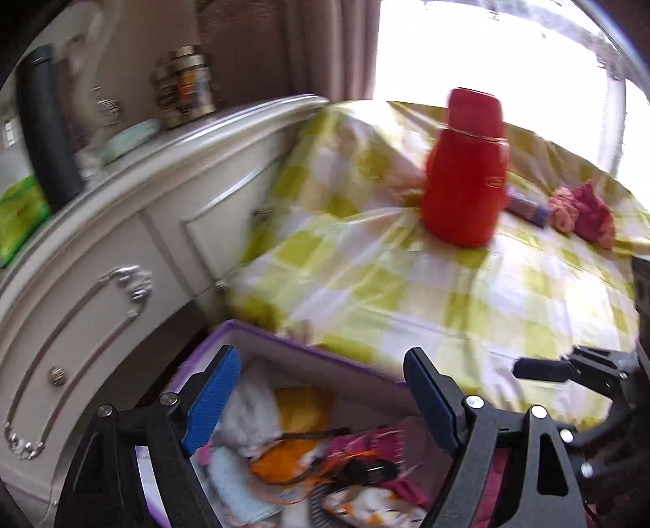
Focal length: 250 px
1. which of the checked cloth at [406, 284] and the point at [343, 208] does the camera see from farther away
point at [343, 208]
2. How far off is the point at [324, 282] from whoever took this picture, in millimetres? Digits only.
290
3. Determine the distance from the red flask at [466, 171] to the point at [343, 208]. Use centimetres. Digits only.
19.4
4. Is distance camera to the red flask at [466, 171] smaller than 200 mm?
No.
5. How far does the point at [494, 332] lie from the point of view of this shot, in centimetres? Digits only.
22.6
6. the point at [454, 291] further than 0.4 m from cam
No.
